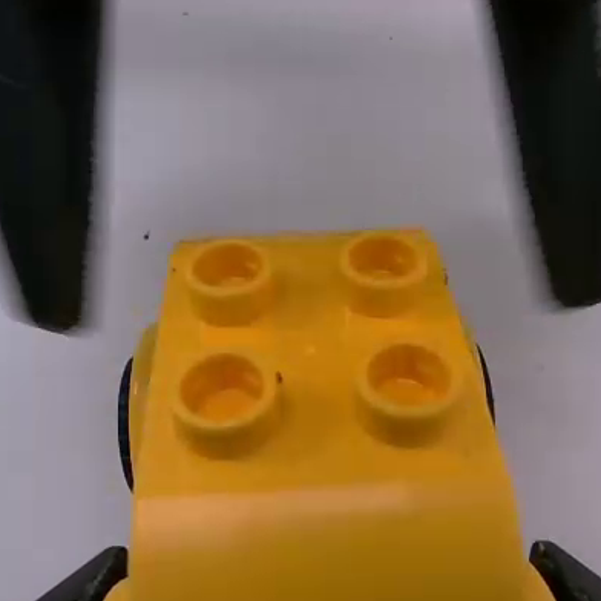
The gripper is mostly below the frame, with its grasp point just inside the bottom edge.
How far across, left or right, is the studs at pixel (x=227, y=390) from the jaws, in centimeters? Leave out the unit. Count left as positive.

1.0

